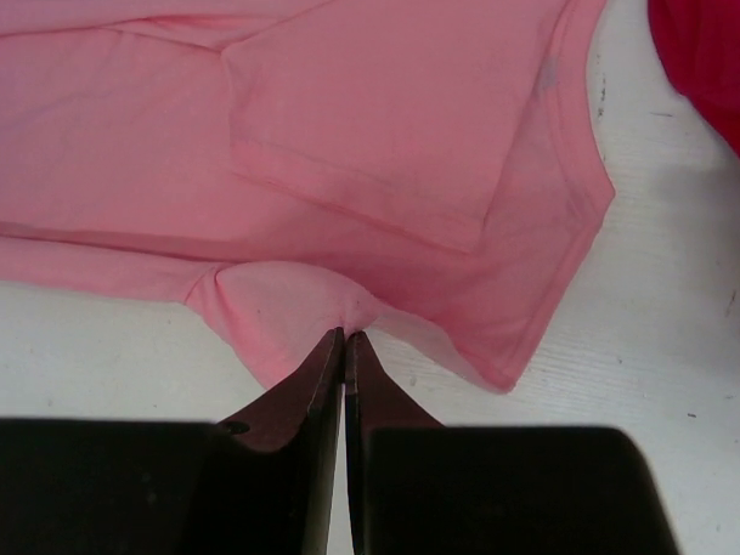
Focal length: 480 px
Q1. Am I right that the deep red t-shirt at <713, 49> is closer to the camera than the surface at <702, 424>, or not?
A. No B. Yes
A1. B.

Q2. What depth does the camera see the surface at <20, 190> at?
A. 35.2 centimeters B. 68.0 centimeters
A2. A.

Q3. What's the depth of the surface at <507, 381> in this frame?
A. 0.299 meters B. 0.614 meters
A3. A.

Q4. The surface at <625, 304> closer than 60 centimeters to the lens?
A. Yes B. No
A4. A.

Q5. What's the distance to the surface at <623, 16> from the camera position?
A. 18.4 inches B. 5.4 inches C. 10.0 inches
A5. C.

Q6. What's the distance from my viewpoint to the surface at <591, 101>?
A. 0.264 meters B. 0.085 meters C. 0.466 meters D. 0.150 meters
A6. A.

